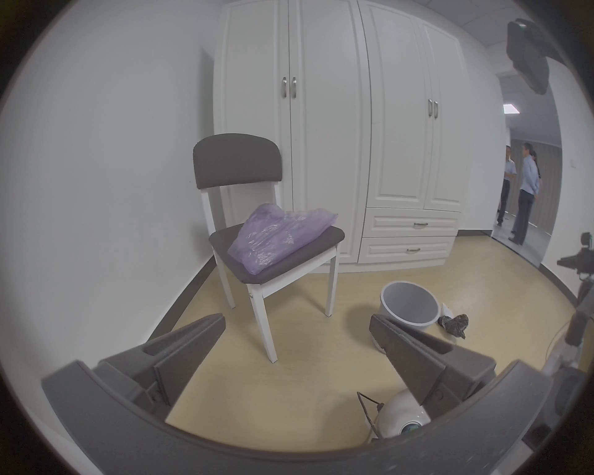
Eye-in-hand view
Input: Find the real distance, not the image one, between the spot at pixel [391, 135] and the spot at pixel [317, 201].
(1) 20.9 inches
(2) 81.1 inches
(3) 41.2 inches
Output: (1)
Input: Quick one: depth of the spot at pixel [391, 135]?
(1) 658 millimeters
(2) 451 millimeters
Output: (1)
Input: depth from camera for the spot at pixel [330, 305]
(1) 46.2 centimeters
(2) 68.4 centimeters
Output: (2)
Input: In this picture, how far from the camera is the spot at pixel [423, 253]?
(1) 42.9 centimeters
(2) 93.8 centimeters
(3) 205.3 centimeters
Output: (2)
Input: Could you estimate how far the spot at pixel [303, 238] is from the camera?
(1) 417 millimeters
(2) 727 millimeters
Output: (1)
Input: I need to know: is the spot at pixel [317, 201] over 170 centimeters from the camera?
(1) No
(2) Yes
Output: (1)
